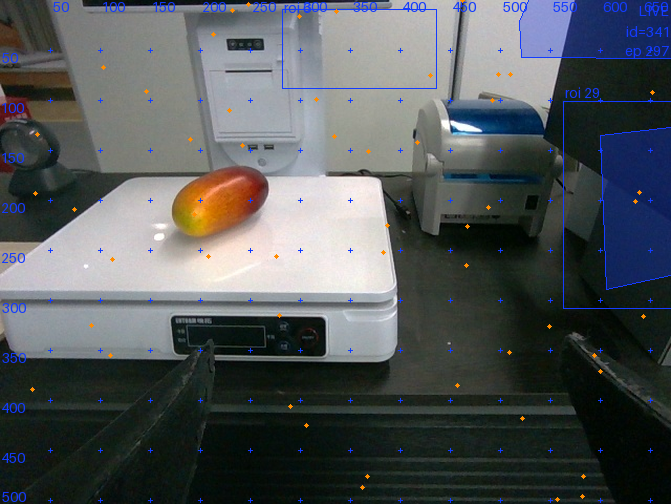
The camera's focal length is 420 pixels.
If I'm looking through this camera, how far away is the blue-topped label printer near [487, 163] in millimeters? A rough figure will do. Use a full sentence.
Measured from the camera, the blue-topped label printer near [487, 163] is 571 millimeters away.
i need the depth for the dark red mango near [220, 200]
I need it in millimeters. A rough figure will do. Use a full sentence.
The dark red mango near [220, 200] lies at roughly 410 millimeters from the camera.
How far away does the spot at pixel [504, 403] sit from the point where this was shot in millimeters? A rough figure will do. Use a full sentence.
The z-distance from the camera to the spot at pixel [504, 403] is 375 millimeters.
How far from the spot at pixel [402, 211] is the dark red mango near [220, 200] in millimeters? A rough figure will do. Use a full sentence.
In the real scene, the dark red mango near [220, 200] and the spot at pixel [402, 211] are separated by 357 millimeters, point to point.
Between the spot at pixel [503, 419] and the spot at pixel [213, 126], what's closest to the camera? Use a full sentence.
Of the spot at pixel [213, 126] and the spot at pixel [503, 419], the one nearer the lens is the spot at pixel [503, 419].
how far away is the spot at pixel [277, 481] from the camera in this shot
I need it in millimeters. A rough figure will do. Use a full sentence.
The camera is separated from the spot at pixel [277, 481] by 430 millimeters.
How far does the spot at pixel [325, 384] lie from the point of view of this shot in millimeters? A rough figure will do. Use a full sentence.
The distance from the camera to the spot at pixel [325, 384] is 377 millimeters.
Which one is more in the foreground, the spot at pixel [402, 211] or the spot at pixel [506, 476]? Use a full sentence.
Checking the spot at pixel [402, 211] against the spot at pixel [506, 476], the one with less depth is the spot at pixel [506, 476].
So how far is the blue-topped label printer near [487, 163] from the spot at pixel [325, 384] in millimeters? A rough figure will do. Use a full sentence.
The distance from the blue-topped label printer near [487, 163] to the spot at pixel [325, 384] is 373 millimeters.
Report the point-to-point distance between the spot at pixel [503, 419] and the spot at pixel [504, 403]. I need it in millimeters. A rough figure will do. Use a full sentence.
The direct distance between the spot at pixel [503, 419] and the spot at pixel [504, 403] works out to 17 millimeters.
